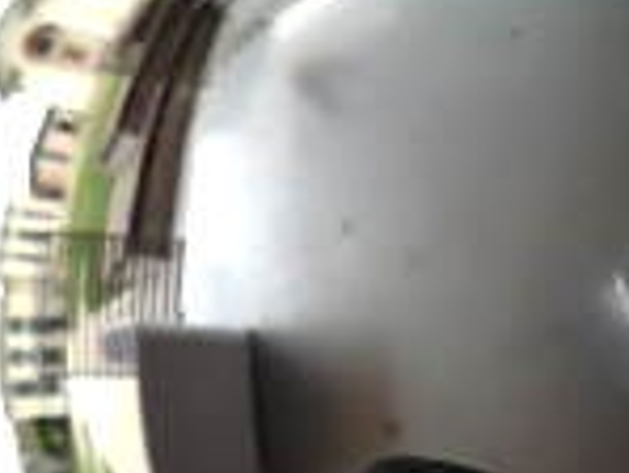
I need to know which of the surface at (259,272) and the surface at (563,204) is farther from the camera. the surface at (259,272)
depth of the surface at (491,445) about 21.0 centimetres
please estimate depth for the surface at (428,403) about 26.2 centimetres
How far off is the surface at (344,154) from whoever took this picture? about 43.0 centimetres
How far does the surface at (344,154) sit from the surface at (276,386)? about 31.9 centimetres
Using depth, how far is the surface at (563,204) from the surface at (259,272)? about 39.9 centimetres
